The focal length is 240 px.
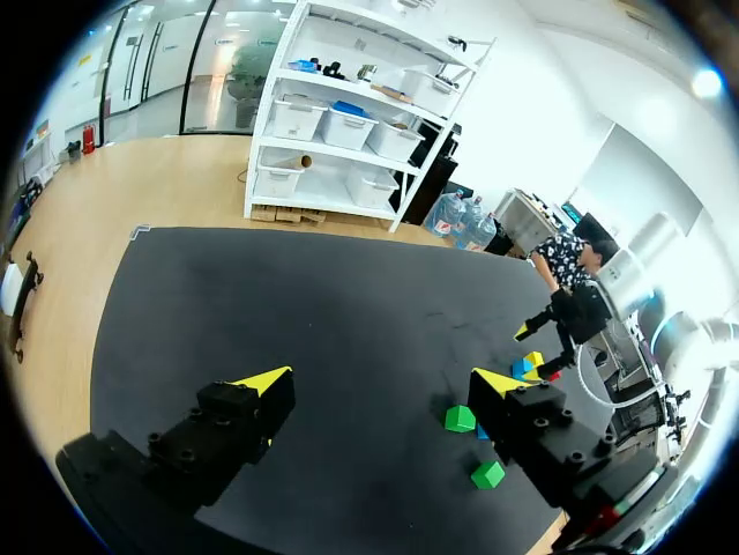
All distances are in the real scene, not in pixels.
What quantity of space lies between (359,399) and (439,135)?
1.60 metres

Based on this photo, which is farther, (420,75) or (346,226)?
(346,226)

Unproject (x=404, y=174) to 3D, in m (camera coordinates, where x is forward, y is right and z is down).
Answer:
(1.717, 0.183, -0.825)

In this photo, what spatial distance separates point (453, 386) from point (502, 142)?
2.45m

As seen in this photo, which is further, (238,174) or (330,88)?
(238,174)

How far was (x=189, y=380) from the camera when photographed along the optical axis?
18.5 centimetres

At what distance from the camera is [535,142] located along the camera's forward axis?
6.275 ft

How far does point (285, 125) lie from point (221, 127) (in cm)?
182.7

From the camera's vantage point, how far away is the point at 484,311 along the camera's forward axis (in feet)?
1.58

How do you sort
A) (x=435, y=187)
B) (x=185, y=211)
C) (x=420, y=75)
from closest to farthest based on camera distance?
(x=420, y=75)
(x=185, y=211)
(x=435, y=187)

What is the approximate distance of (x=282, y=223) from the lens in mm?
1479

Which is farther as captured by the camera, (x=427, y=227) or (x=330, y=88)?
(x=427, y=227)

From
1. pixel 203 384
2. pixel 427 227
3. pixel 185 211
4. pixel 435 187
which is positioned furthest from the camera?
pixel 427 227

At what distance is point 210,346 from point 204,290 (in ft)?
0.27

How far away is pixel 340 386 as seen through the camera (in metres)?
0.27

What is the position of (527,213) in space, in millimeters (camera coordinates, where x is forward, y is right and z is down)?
(2470, 1767, -835)

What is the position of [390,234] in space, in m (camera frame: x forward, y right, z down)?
(1.872, 0.080, -0.377)

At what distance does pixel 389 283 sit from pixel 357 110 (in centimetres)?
132.9

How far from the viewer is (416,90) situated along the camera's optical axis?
108.5cm

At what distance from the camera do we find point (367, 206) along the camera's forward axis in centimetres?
168.8

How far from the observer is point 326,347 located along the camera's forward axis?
0.961 ft

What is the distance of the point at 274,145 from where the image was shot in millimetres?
1090

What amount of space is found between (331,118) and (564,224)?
252.8cm
